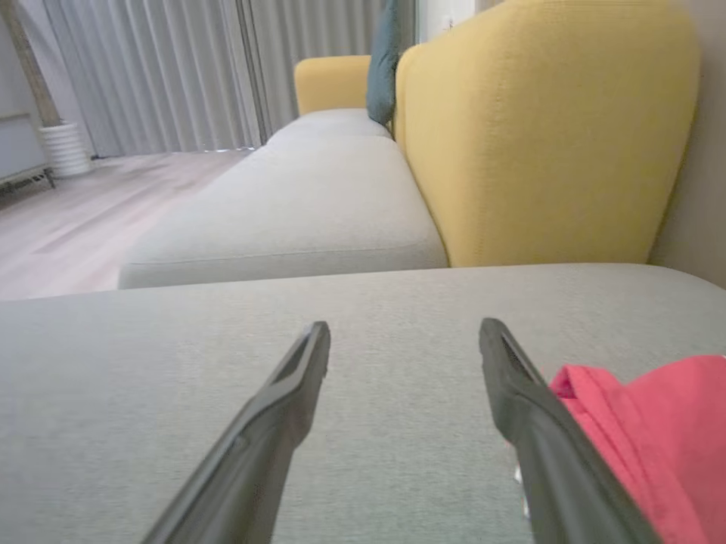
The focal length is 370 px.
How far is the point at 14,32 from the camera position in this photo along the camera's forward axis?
2.735 m

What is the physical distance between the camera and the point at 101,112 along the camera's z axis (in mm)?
3638

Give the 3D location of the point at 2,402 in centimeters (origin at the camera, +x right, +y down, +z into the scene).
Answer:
(-27.6, 10.0, 29.1)

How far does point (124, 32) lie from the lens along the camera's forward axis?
11.012 ft

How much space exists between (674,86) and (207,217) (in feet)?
2.446

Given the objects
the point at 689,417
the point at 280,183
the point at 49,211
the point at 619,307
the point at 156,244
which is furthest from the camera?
the point at 49,211

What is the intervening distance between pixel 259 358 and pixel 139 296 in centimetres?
23.2

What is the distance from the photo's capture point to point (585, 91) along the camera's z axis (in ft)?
1.469

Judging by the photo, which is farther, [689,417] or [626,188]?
[626,188]

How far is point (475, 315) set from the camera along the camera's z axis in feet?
1.115

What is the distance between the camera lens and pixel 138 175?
2.917 m

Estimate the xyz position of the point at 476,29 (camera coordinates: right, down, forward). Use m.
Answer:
(0.165, -0.353, 0.550)

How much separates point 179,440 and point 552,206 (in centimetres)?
51.3

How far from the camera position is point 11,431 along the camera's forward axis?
0.263 metres

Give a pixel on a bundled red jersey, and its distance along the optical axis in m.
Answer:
[709,424], 0.159 m

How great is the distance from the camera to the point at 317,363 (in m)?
0.094

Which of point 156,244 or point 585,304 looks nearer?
point 585,304

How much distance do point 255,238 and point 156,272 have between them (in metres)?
0.164
